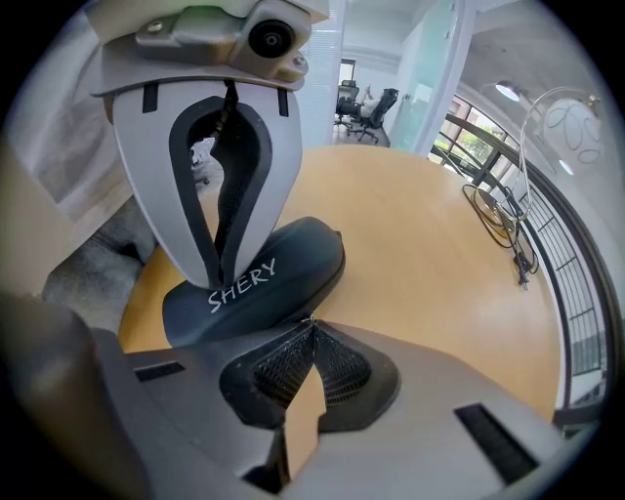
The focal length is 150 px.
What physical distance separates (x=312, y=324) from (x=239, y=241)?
7.0 cm

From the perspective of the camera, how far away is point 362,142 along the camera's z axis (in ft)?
6.781

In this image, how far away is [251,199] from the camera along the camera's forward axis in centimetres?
8.4

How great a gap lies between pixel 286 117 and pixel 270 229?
78mm

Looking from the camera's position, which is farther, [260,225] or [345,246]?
[345,246]

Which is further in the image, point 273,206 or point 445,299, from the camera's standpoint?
point 445,299

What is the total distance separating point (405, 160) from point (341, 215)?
30.4 cm

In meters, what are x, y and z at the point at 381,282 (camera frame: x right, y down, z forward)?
(0.070, 0.035, 0.146)

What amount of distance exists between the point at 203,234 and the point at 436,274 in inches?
9.04

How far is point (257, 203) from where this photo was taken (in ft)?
0.286

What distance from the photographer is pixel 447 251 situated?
0.170 metres

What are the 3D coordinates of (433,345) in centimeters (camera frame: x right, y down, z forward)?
(11.9, 9.6, 10.8)

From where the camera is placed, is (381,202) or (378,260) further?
(381,202)

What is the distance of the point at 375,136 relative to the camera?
2236 millimetres

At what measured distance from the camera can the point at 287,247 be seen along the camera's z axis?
0.099 m

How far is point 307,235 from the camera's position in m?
0.109

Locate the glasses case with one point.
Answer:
(292, 259)

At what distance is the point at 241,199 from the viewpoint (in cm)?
8.1
